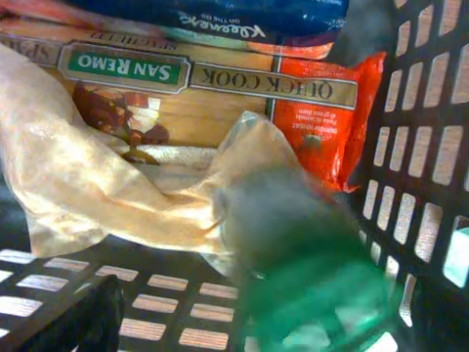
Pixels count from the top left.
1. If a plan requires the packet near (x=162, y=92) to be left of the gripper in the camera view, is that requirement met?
yes
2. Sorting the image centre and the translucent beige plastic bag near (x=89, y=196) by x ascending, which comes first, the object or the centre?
the object
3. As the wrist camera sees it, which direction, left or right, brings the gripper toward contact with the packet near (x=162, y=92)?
left
